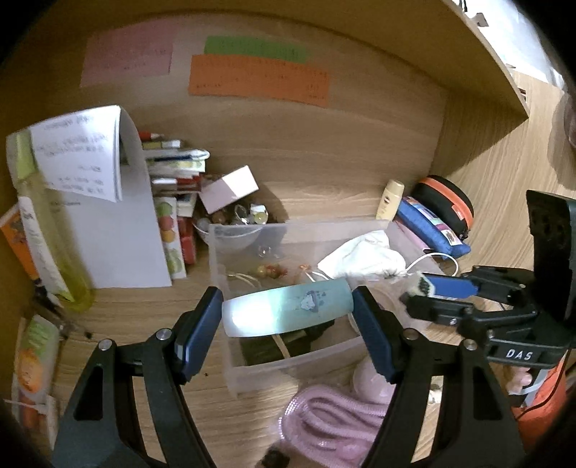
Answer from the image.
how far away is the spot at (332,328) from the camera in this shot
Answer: roughly 23.1 cm
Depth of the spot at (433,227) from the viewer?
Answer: roughly 34.8 cm
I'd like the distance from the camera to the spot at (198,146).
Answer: roughly 28.5 cm
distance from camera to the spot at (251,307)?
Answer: roughly 10.5 cm
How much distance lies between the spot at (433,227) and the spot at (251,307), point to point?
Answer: roughly 38.1 cm
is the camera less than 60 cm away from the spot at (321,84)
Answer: yes
